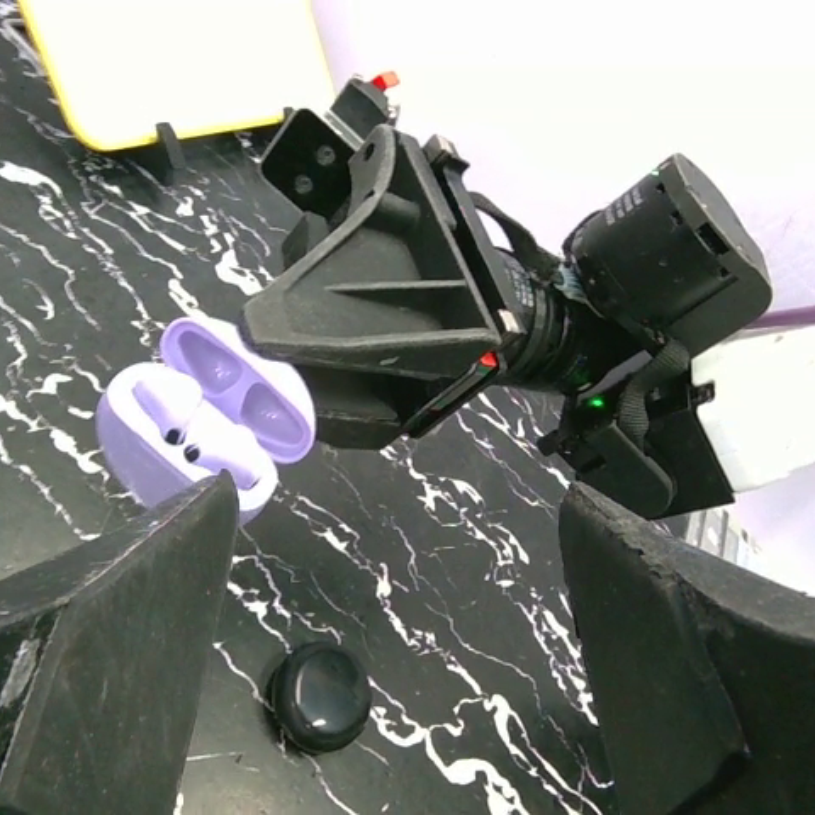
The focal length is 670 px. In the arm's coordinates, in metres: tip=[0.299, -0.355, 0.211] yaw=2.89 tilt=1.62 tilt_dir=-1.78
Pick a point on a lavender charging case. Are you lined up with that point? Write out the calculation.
Lavender charging case: pixel (262, 394)
Where the gripper would land if it went straight down: (116, 731)
Gap right in the picture ≈ -0.028 m (measured parallel to the ground, though from here the point appears right of the landing spot)
Gap up in the picture ≈ 0.032 m
Picture right, in the arm's axes = (cos(yaw), sin(yaw)) = (cos(2.89), sin(2.89)) = (-0.969, 0.249)
Picture up, in the arm's axes = (-sin(yaw), cos(yaw)) = (-0.249, -0.969)
Move = gap right × picture right + gap up × picture up = -0.028 × (-0.969, 0.249) + 0.032 × (-0.249, -0.969) = (0.019, -0.038) m
Goal = tip + move = (0.299, -0.355) + (0.019, -0.038) = (0.318, -0.393) m
Distance to move = √(0.019² + (-0.038)²) = 0.042 m
Lined up (within 0.02 m)? 0.042 ≥ 0.02, so no
